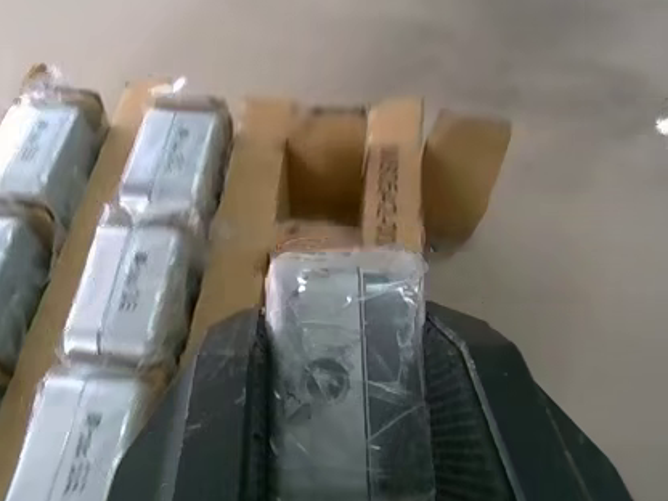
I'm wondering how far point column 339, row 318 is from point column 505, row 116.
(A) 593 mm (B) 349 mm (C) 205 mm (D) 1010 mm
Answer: C
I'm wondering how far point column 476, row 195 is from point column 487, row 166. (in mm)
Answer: 12 mm
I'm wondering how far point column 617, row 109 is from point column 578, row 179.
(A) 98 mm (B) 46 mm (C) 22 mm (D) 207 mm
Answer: B
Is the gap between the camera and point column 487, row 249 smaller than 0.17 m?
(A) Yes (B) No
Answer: B
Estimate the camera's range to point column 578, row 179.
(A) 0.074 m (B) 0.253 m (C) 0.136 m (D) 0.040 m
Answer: B
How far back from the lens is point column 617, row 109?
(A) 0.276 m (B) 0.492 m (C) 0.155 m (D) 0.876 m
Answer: A
